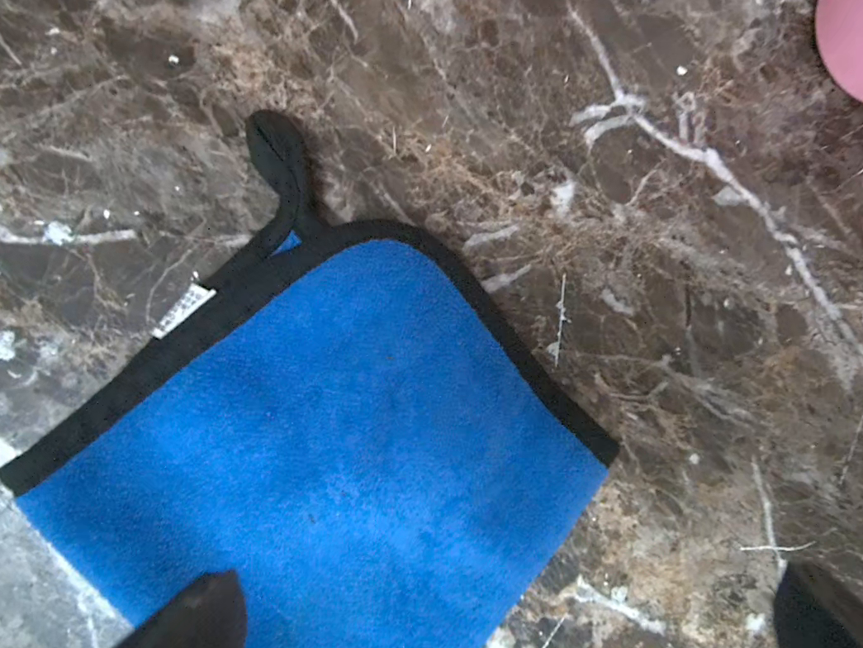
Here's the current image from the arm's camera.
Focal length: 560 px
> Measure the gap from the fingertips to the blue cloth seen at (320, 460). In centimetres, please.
11.8
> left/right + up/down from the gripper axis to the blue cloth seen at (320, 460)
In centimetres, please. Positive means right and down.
[-6.7, 5.0]
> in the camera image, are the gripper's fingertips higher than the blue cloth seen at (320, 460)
no
